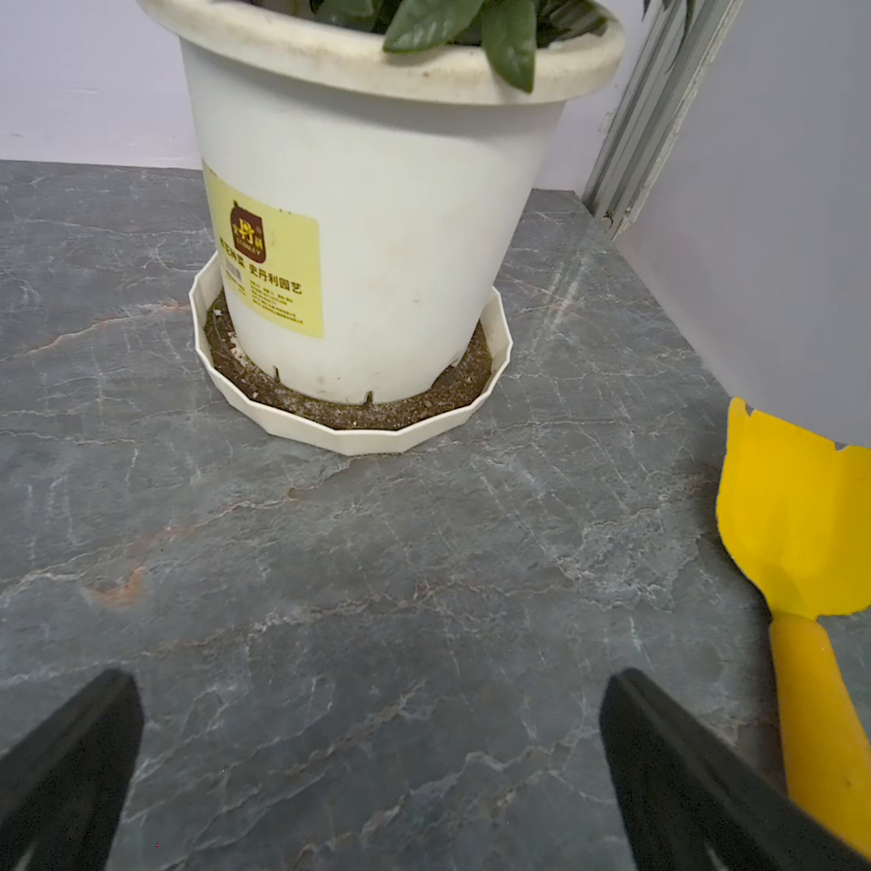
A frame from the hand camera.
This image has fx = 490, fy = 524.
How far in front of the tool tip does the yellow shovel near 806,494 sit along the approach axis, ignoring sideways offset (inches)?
4.8 in from the fingertips.
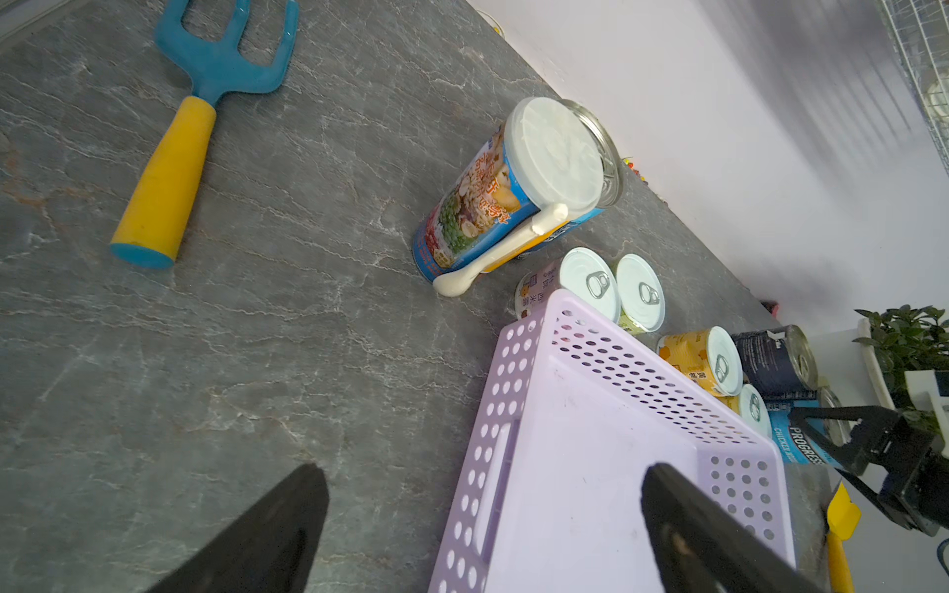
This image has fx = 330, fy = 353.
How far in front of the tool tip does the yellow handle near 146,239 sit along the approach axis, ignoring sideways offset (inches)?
4.0 in from the fingertips.
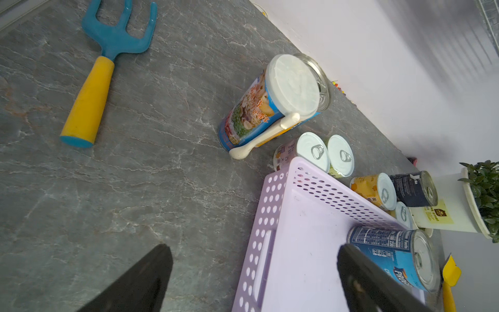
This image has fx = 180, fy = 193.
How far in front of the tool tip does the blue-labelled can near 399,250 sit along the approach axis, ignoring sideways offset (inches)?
4.9 in from the fingertips.
